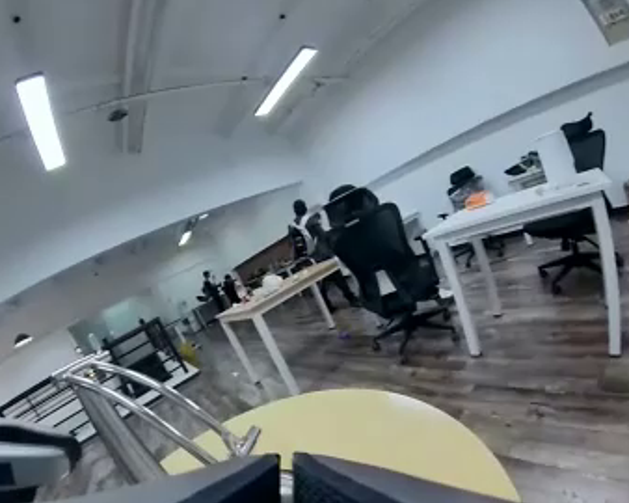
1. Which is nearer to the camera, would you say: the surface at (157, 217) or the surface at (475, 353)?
The surface at (475, 353)
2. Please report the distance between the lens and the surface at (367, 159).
About 15.1 ft
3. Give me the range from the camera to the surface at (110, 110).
About 9.8 ft
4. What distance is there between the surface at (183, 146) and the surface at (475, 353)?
About 15.4 ft
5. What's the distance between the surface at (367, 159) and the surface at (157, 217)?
About 11.0 ft
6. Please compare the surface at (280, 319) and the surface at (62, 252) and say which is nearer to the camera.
The surface at (62, 252)
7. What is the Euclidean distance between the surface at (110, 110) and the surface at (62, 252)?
About 6.4 ft
